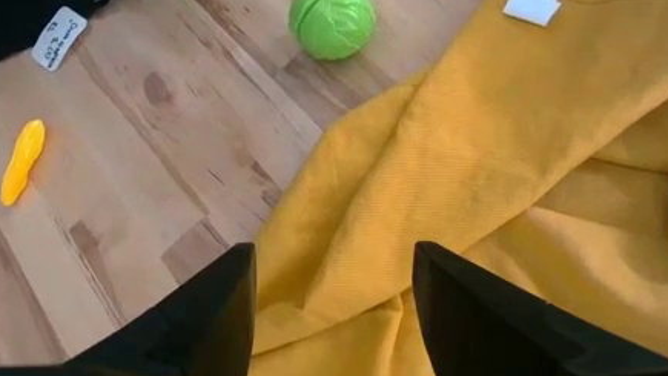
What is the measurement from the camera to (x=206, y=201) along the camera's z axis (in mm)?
318

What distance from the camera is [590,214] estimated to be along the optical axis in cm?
26.7

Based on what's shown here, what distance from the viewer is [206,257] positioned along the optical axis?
308mm

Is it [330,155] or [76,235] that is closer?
[330,155]

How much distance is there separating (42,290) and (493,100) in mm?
314

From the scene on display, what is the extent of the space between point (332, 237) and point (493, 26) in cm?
15.2

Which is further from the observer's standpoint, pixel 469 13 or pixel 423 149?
pixel 469 13

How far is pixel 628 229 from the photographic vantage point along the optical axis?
261mm

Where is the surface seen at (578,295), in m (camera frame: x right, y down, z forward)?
(0.118, 0.052, 0.253)

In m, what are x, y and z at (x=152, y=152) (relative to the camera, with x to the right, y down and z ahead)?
(-0.126, -0.024, 0.336)

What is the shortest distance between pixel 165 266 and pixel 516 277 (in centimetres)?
20.7

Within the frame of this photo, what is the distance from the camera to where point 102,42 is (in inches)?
14.63

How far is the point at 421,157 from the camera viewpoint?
272 mm

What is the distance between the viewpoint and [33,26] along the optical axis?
15.18 inches

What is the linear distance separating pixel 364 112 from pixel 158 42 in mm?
175

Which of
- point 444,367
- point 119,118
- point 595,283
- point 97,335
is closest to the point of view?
point 444,367

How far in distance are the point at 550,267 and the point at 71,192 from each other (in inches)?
12.17

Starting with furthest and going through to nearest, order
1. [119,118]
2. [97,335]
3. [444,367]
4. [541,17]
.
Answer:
[119,118] → [97,335] → [541,17] → [444,367]

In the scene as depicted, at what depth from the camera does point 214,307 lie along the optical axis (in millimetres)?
73

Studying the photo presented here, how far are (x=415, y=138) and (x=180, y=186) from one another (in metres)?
0.156

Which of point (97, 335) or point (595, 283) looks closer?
point (595, 283)

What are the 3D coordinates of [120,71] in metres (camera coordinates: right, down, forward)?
(-0.160, -0.088, 0.360)

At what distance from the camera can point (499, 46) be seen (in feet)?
0.941
